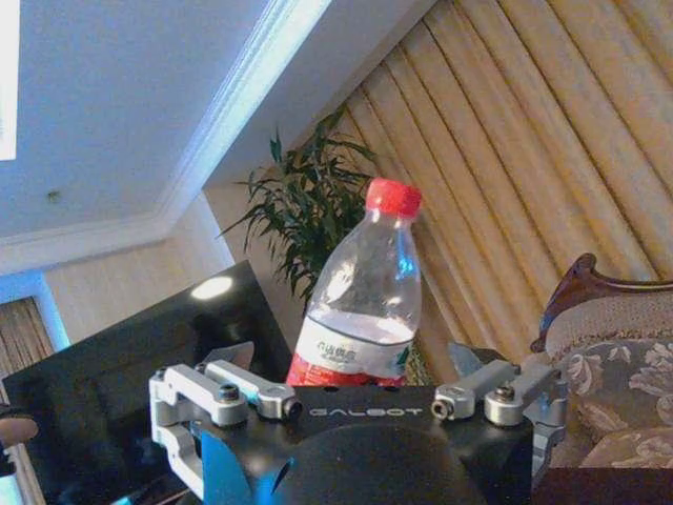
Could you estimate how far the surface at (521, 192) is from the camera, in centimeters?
That's 211.0 centimeters.

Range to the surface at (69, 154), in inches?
It's roughly 86.7 inches from the lens.

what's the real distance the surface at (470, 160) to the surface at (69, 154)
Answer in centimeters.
Roughly 218.0 centimeters in a straight line.

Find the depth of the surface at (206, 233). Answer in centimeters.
The depth is 290.6 centimeters.

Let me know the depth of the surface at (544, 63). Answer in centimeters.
Maybe 189.4 centimeters.

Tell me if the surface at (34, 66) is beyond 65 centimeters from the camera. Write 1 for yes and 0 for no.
1

